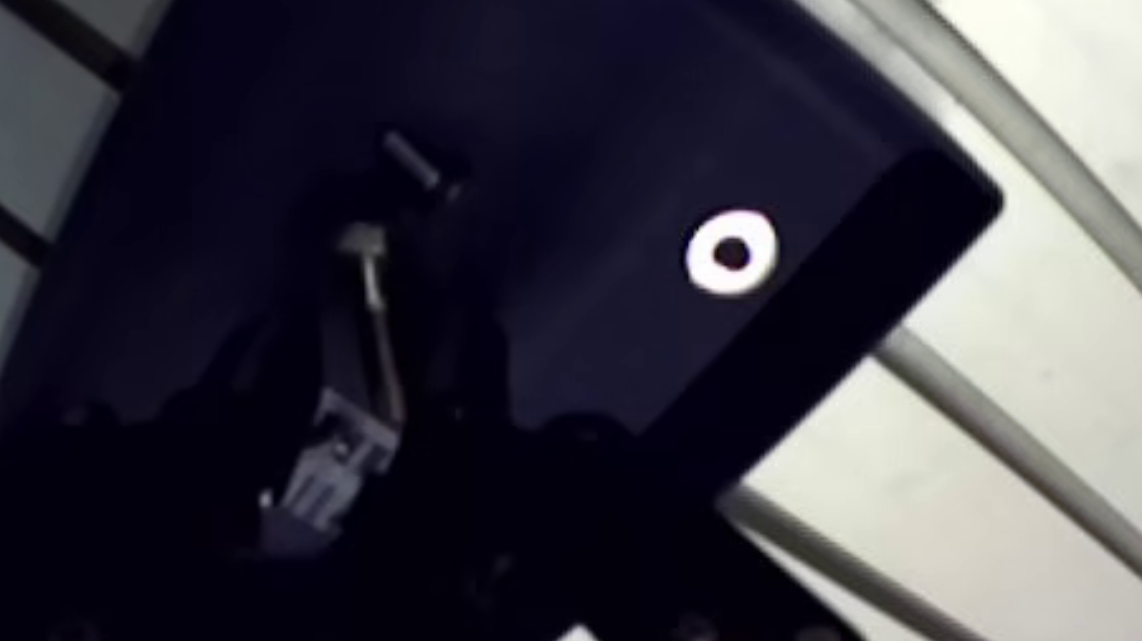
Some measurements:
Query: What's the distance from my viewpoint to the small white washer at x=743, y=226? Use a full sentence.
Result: The camera sees the small white washer at x=743, y=226 at a depth of 6.9 inches.
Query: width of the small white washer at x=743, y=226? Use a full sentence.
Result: For the small white washer at x=743, y=226, the width is 0.7 inches.
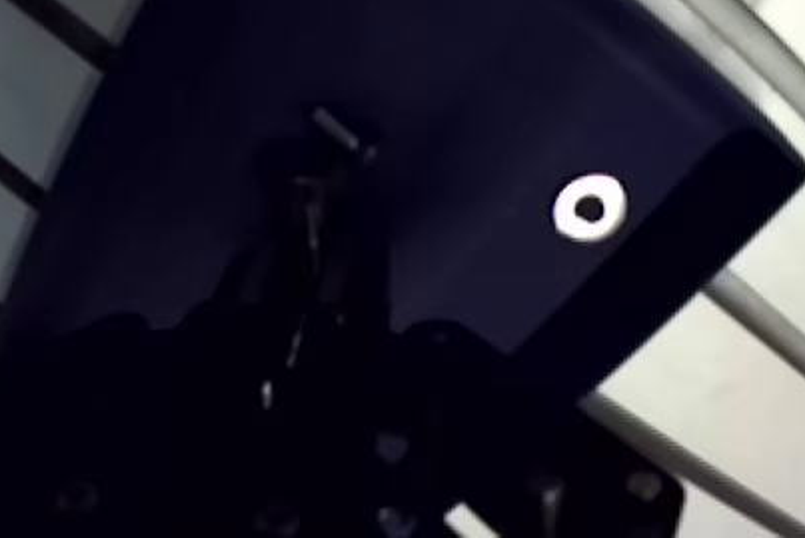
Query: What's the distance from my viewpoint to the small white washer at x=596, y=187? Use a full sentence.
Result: The camera sees the small white washer at x=596, y=187 at a depth of 6.9 inches.
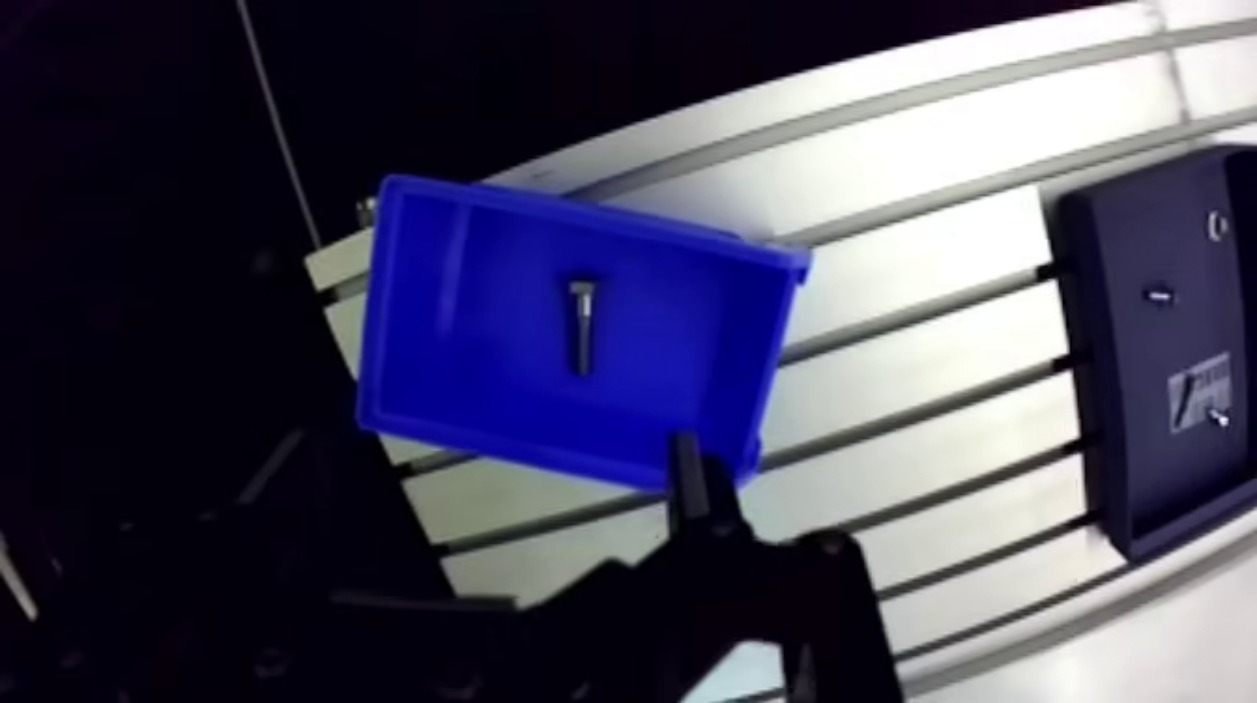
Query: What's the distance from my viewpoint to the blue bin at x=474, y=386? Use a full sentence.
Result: The camera sees the blue bin at x=474, y=386 at a depth of 13.1 inches.
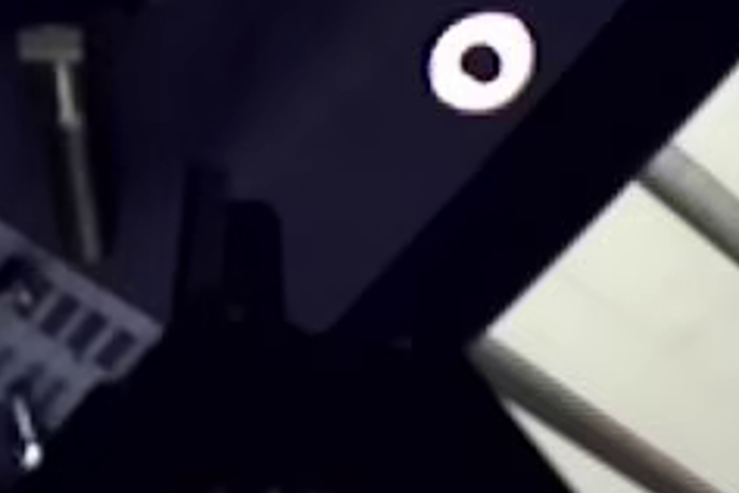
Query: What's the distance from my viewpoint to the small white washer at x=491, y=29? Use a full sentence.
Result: The camera sees the small white washer at x=491, y=29 at a depth of 7.4 inches.
